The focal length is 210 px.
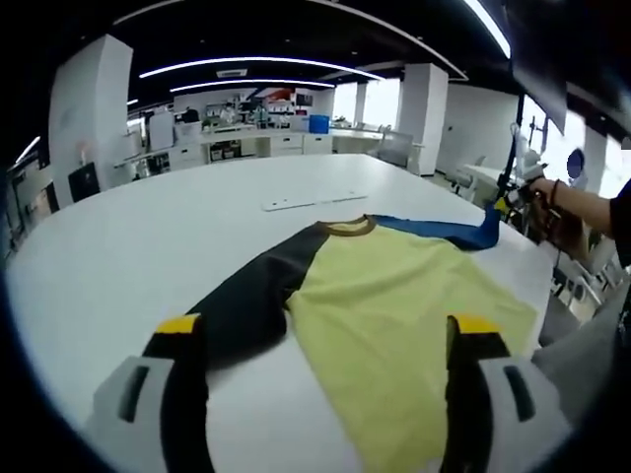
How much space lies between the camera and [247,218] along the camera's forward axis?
0.451 m

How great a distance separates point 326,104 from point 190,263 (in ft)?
22.878

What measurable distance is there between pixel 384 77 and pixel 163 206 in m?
5.954

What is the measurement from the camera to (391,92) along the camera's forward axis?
4.350 meters

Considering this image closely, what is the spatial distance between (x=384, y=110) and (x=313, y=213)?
18.441 feet

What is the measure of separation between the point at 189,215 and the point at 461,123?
5.239m

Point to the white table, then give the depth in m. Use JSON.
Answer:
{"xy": [148, 236], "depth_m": 0.354}

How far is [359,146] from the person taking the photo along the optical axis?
116.84 inches

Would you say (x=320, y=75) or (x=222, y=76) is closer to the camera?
(x=222, y=76)

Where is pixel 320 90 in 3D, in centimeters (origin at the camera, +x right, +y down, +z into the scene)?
(-9.9, -475.1, 576.7)

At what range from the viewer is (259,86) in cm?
505.2

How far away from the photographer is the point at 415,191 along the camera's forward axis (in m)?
0.691

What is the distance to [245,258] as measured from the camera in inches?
13.06

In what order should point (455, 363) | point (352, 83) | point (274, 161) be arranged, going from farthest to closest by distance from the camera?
point (352, 83) > point (274, 161) > point (455, 363)

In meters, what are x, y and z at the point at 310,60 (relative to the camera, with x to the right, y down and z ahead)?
(-0.337, -4.201, 3.787)

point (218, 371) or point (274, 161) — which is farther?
point (274, 161)

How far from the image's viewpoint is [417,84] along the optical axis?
3191 millimetres

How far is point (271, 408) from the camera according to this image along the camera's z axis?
141 millimetres

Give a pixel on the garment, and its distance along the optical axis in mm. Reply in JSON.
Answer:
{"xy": [380, 325], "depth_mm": 234}
